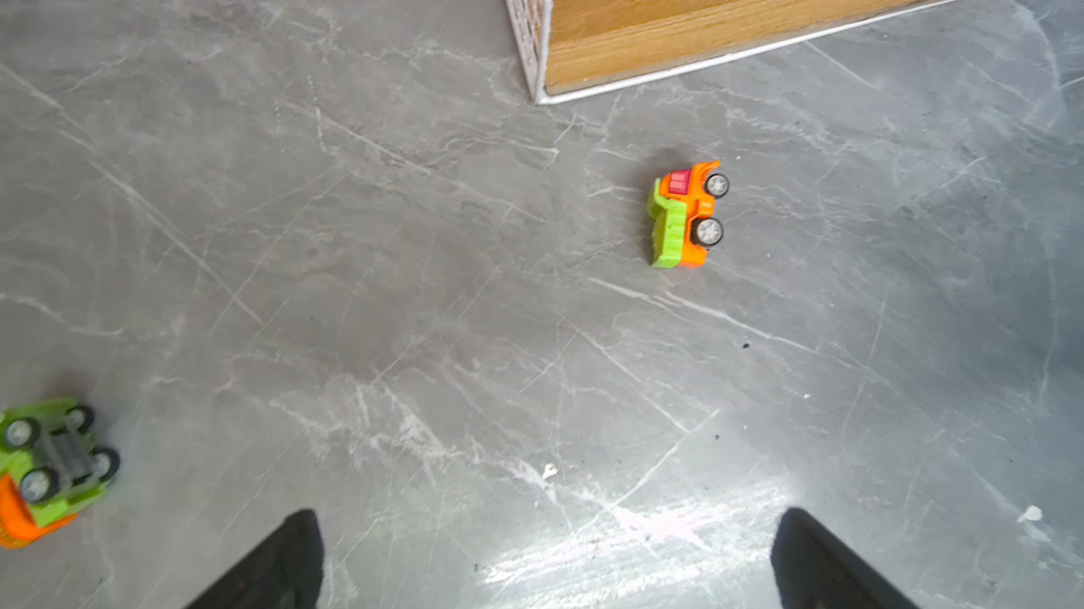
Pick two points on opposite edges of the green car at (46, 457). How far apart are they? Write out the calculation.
Real size ~ 4.8 cm
Edges: (19, 408), (77, 512)
Size in pixels = sqrt((77 - 19)**2 + (512 - 408)**2) = 119 px
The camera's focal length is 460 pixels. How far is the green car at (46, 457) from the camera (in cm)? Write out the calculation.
Distance from the camera = focal length * real size / size in pixels = 460 * 4.8 / 119 = 18.6 cm
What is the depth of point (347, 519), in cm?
21.8
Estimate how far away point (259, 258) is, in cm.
23.1
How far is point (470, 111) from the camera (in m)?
0.25
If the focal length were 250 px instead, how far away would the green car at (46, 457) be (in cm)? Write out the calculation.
Distance from the camera = focal length * real size / size in pixels = 250 * 4.8 / 119 = 10.1 cm
